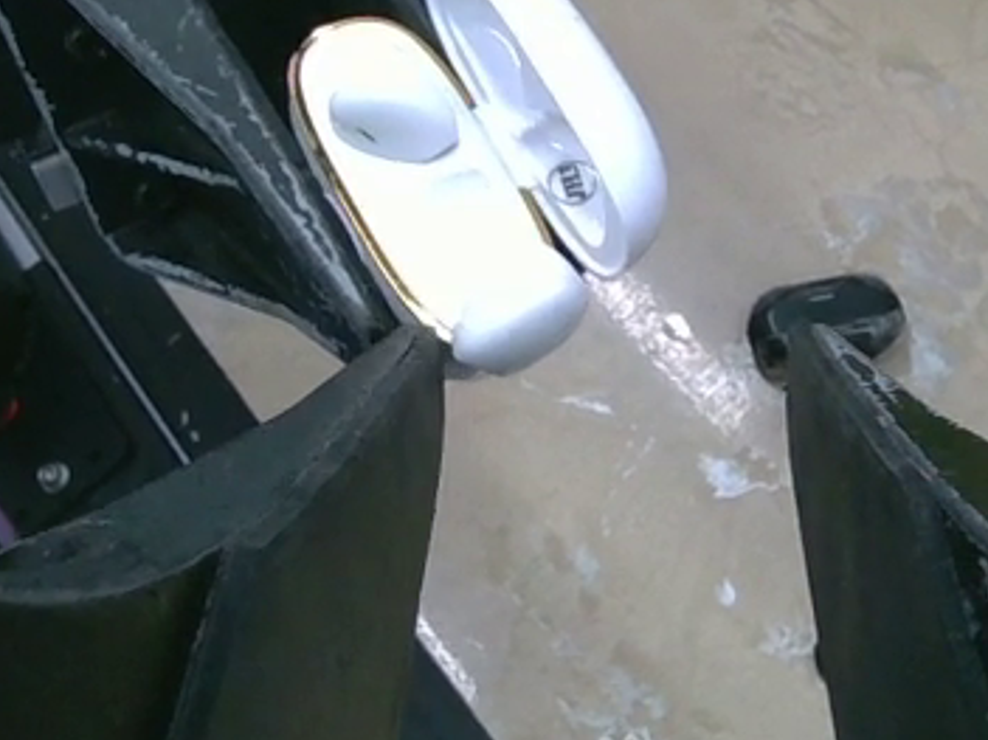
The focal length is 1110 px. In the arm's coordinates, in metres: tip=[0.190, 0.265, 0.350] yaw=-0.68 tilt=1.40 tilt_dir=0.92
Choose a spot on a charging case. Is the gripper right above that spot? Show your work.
Charging case: at (491, 164)
Where the gripper would land: (755, 671)
Offset right in the picture ~ -0.015 m
Offset up in the picture ~ 0.024 m
Picture right, in the arm's axes = (cos(yaw), sin(yaw)) = (cos(-0.68), sin(-0.68)) = (0.778, -0.629)
Picture up, in the arm's axes = (-sin(yaw), cos(yaw)) = (0.629, 0.778)
Move = offset right * picture right + offset up * picture up = -0.015 * (0.778, -0.629) + 0.024 * (0.629, 0.778) = (0.003, 0.028) m
Target = tip + move = (0.190, 0.265) + (0.003, 0.028) = (0.193, 0.293) m
Distance to move = sqrt(0.003**2 + 0.028**2) = 0.028 m
Lined up (within 0.02 m)? 0.028 >= 0.02, so no
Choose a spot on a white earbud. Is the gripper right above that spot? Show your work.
White earbud: at (389, 125)
Where the gripper would land: (755, 671)
Offset right in the picture ~ -0.028 m
Offset up in the picture ~ 0.026 m
Picture right, in the arm's axes = (cos(yaw), sin(yaw)) = (cos(-0.68), sin(-0.68)) = (0.778, -0.629)
Picture up, in the arm's axes = (-sin(yaw), cos(yaw)) = (0.629, 0.778)
Move = offset right * picture right + offset up * picture up = -0.028 * (0.778, -0.629) + 0.026 * (0.629, 0.778) = (-0.005, 0.038) m
Target = tip + move = (0.190, 0.265) + (-0.005, 0.038) = (0.185, 0.303) m
Distance to move = sqrt((-0.005)**2 + 0.038**2) = 0.038 m
Lined up (within 0.02 m)? 0.038 >= 0.02, so no
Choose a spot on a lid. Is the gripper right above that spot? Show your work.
Lid: at (564, 122)
Where the gripper would land: (755, 671)
Offset right in the picture ~ -0.002 m
Offset up in the picture ~ 0.024 m
Picture right, in the arm's axes = (cos(yaw), sin(yaw)) = (cos(-0.68), sin(-0.68)) = (0.778, -0.629)
Picture up, in the arm's axes = (-sin(yaw), cos(yaw)) = (0.629, 0.778)
Move = offset right * picture right + offset up * picture up = -0.002 * (0.778, -0.629) + 0.024 * (0.629, 0.778) = (0.014, 0.020) m
Target = tip + move = (0.190, 0.265) + (0.014, 0.020) = (0.204, 0.285) m
Distance to move = sqrt(0.014**2 + 0.020**2) = 0.024 m
Lined up (within 0.02 m)? 0.024 >= 0.02, so no
